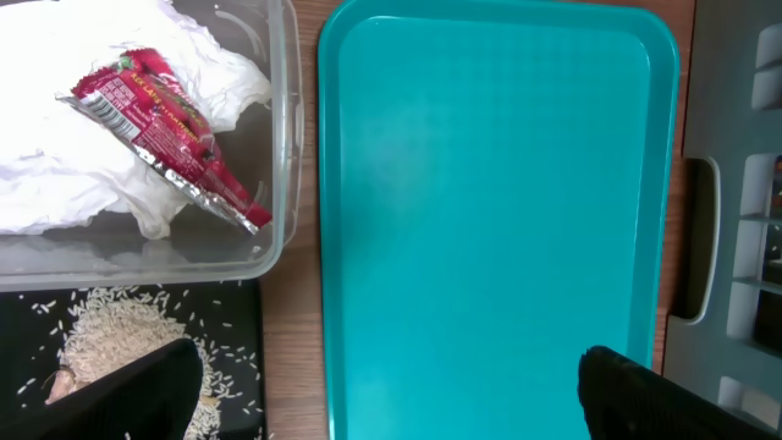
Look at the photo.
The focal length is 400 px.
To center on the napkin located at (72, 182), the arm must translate left.
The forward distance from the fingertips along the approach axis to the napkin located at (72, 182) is 17 centimeters.
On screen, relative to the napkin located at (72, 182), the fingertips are lower.
